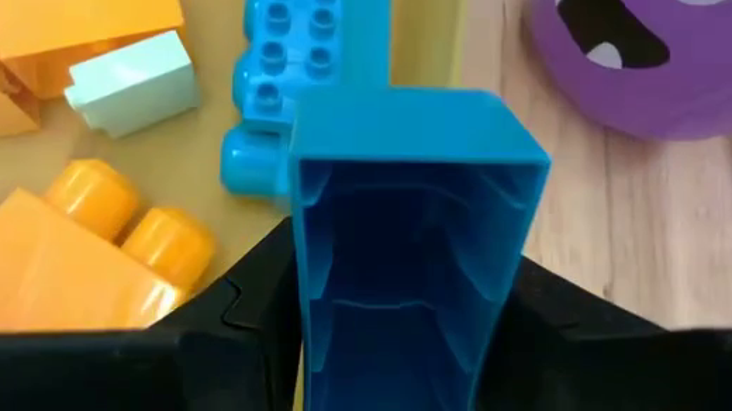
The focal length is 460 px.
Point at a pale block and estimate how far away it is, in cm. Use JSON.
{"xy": [134, 82], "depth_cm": 15.5}
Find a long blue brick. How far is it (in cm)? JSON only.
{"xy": [303, 24], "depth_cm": 16.0}
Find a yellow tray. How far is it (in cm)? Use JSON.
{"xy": [424, 38], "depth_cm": 21.4}
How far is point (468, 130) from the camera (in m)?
0.068
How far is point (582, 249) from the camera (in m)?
0.196
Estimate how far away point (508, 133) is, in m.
0.066
